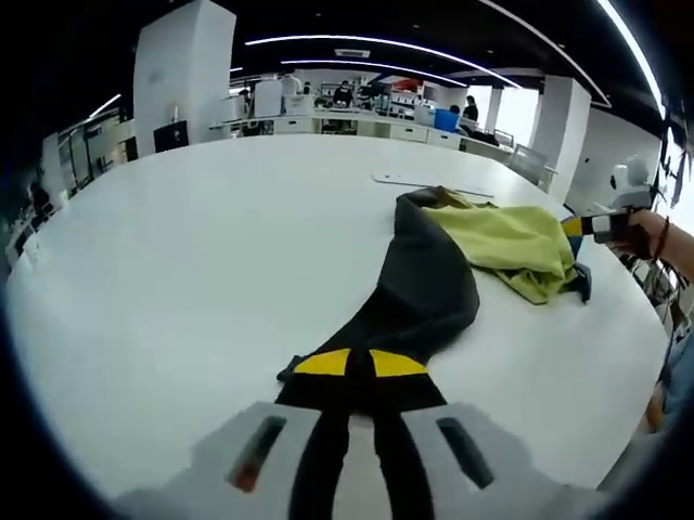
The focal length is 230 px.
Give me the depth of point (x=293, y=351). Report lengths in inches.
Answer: 6.4 inches
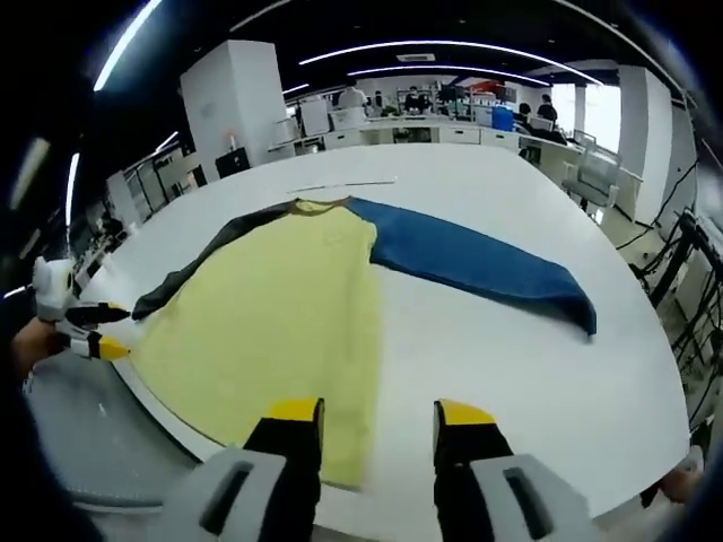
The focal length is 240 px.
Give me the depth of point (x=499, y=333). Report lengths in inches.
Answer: 7.4 inches
